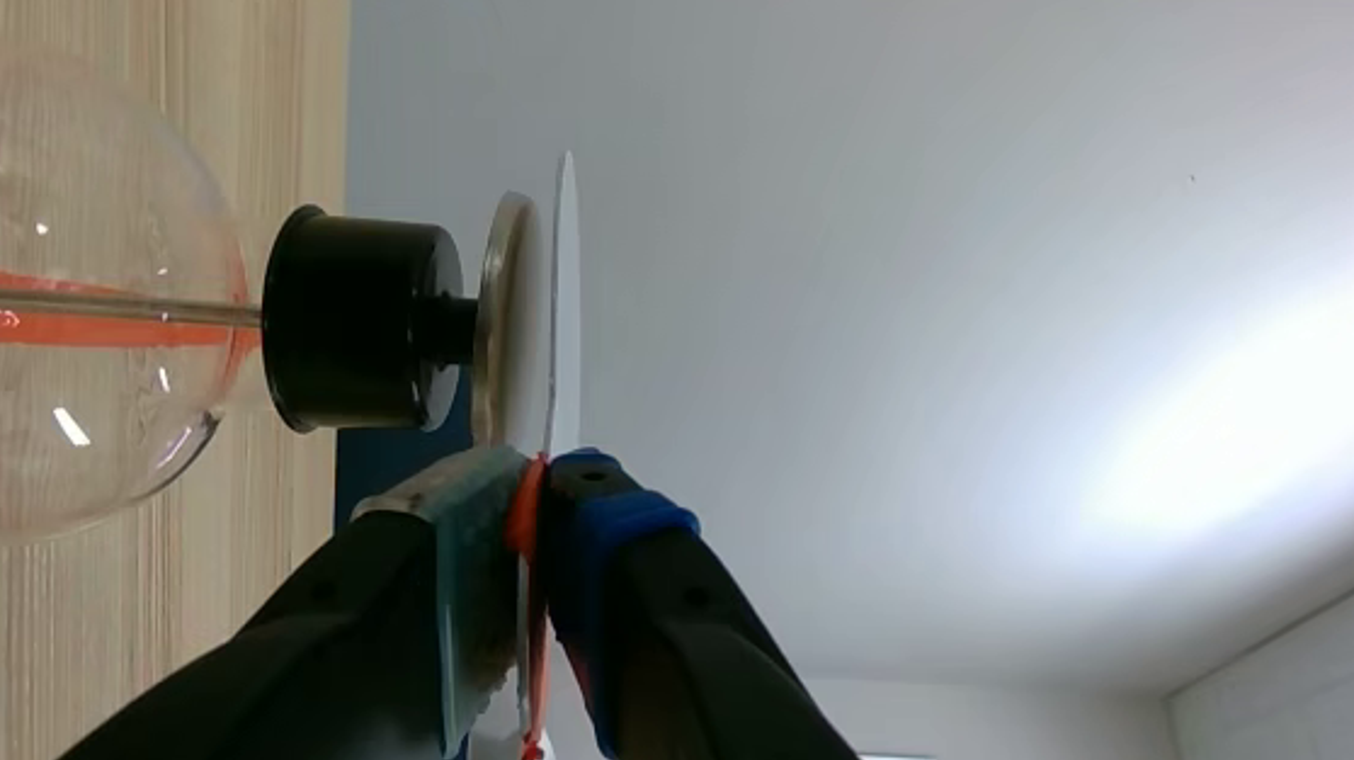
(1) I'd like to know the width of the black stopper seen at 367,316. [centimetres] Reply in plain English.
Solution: The width across the black stopper seen at 367,316 works out to 3.3 centimetres.
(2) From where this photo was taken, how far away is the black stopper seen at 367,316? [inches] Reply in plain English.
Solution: In this image, the depth of the black stopper seen at 367,316 is roughly 5.9 inches.
